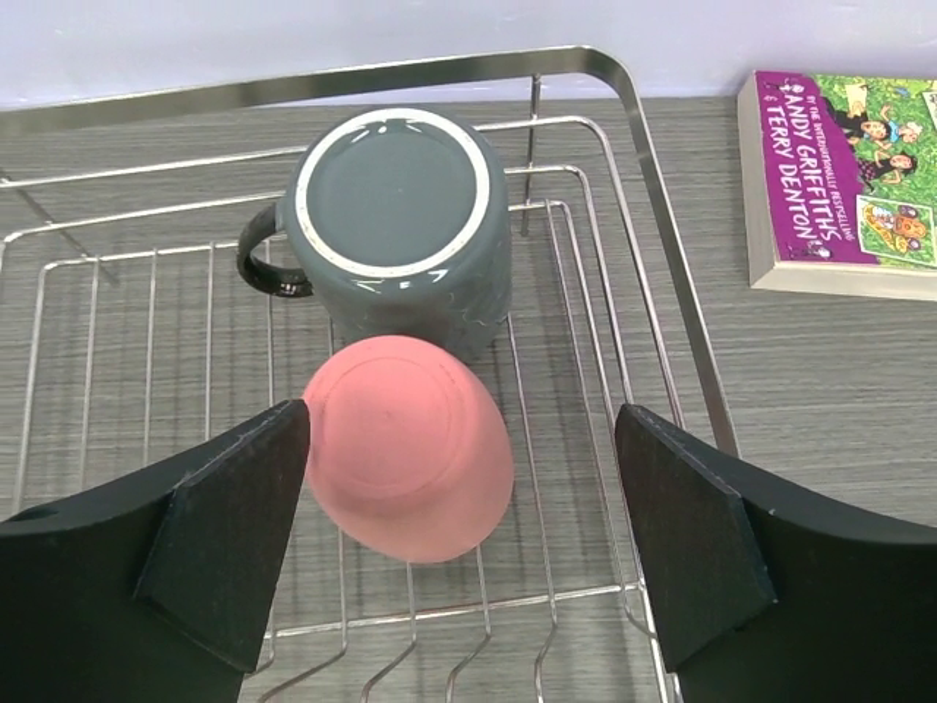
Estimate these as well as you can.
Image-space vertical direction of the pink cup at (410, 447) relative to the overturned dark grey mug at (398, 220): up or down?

down

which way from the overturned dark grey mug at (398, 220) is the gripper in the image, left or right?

right

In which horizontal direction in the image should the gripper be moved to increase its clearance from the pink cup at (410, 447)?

right

